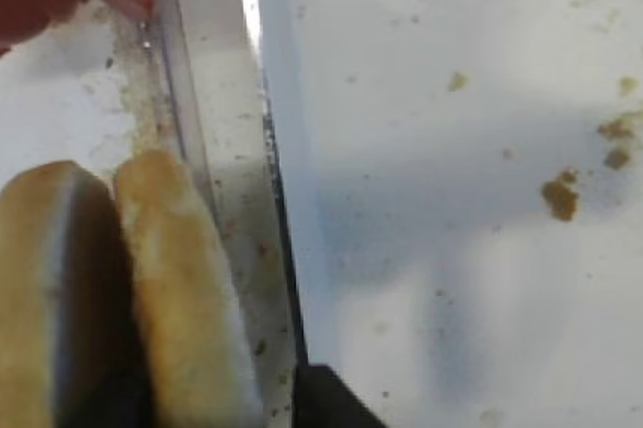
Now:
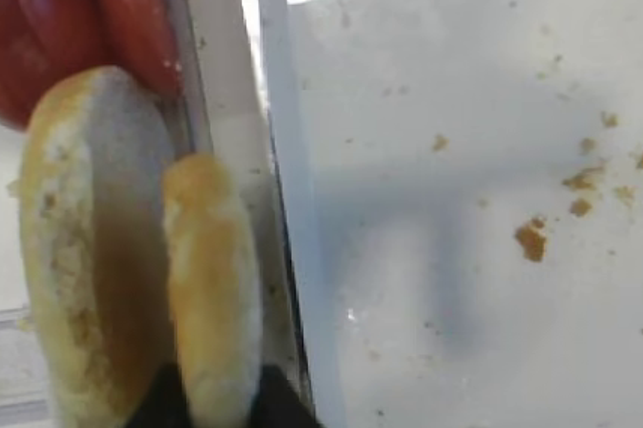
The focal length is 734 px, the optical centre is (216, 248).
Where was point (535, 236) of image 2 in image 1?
[565, 192]
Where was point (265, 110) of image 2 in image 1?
[255, 43]
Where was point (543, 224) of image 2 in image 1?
[574, 178]
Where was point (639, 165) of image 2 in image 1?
out of view
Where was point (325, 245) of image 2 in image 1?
[323, 202]
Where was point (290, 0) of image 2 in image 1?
out of view
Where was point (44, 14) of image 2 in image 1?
out of view
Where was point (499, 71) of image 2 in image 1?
out of view
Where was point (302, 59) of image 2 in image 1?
out of view
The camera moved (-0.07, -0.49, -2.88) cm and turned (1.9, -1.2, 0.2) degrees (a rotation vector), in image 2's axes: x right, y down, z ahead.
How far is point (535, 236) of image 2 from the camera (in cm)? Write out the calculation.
In image 1: (565, 192)
Lens distortion: small
Corrected for the turn = (565, 192) rotated by (-1.9, 1.2, -0.2) degrees = (583, 215)
Disparity in x = 583 - 535 = 48 px
Pixels from centre = 583 - 216 = 367 px
Depth = (focal length * move right - pixels from centre * move ahead) / disparity = (734 * (-0.07) - 367 * (-2.88)) / 48 = (-51.38 - (-1056.96)) / 48 = 1005.58 / 48 = 20.9 cm
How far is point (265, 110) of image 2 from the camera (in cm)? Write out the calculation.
In image 1: (255, 43)
Lens distortion: small
Corrected for the turn = (255, 43) rotated by (-1.9, 1.2, -0.2) degrees = (269, 69)
Disparity in y = 69 - 110 = -41 px
Pixels from centre = 69 - 248 = -179 px
Depth = (focal length * move down - pixels from centre * move ahead) / disparity = (734 * (-0.49) - (-179) * (-2.88)) / (-41) = (-359.66 - 515.52) / (-41) = -875.18 / (-41) = 21.3 cm
